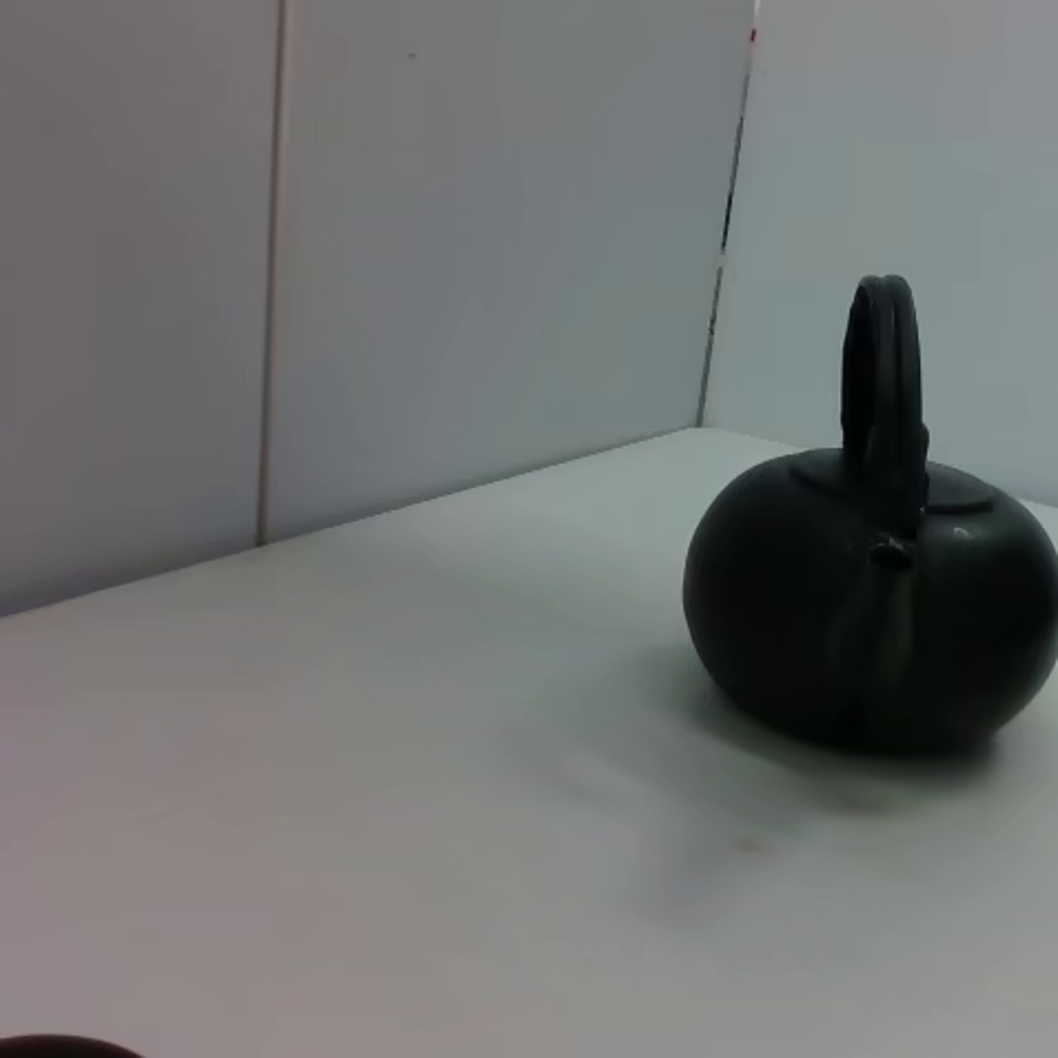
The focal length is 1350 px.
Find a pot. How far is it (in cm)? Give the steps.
Location: (879, 606)
Edges: (770, 460), (1057, 653)
Size in pixels = sqrt((1057 - 770)**2 + (653 - 460)**2) = 346 px
Actual size ~ 11.7 cm
Depth = focal length * actual size / size in pixels = 1350 * 11.7 / 346 = 45.7 cm
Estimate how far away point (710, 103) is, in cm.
82.7
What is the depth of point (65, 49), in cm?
44.6
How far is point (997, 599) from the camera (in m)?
0.432
